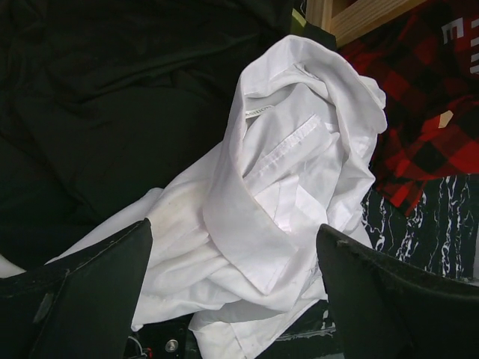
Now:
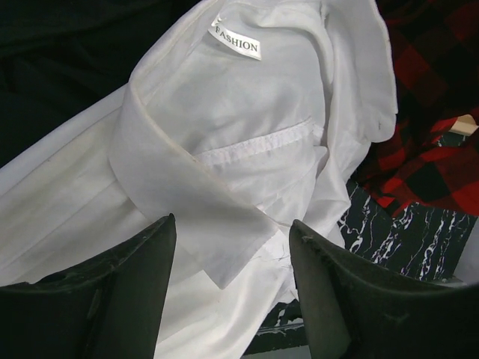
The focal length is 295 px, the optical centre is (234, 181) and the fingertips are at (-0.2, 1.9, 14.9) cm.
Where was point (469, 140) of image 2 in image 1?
[451, 121]
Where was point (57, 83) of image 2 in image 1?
[198, 82]
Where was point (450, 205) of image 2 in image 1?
[452, 170]
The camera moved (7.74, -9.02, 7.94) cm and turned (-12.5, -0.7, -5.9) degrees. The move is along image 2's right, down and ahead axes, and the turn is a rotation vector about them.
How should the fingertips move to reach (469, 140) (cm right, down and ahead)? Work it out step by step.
Match in image 1: (451, 121)
Lens distortion: small
Corrected for the turn = (451, 121) rotated by (12.5, 0.7, 5.9) degrees = (480, 74)
Parallax in y = 74 - 140 = -66 px
Pixels from centre = 74 - 181 = -107 px
Depth = (focal length * move down - pixels from centre * move ahead) / parallax = (295 * (-9.02) - (-107) * 7.94) / (-66) = (-2660.9 - (-849.58)) / (-66) = -1811.32 / (-66) = 27.4 cm
Right of the camera ≈ 22.3 cm
Down from the camera ≈ -3.8 cm
Offset = (right, down, depth) - fingertips = (22.3, -3.8, 27.4) - (-0.2, 1.9, 14.9) = (22.5, -5.7, 12.5) cm
Between the fingers? no
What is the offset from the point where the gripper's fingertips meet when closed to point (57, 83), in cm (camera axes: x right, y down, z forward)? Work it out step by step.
Match in image 1: (198, 82)
Lens distortion: small
Corrected for the turn = (198, 82) rotated by (12.5, 0.7, 5.9) degrees = (213, 0)
Parallax in x = 213 - 57 = 156 px
Pixels from centre = 213 - 234 = -21 px
Depth = (focal length * move right - pixels from centre * move ahead) / parallax = (295 * 7.74 - (-21) * 7.94) / 156 = (2283.3 - (-166.74)) / 156 = 2450.04 / 156 = 15.7 cm
Right of the camera ≈ -9.6 cm
Down from the camera ≈ -5.3 cm
Offset = (right, down, depth) - fingertips = (-9.6, -5.3, 15.7) - (-0.2, 1.9, 14.9) = (-9.4, -7.2, 0.8) cm
Between the fingers? no
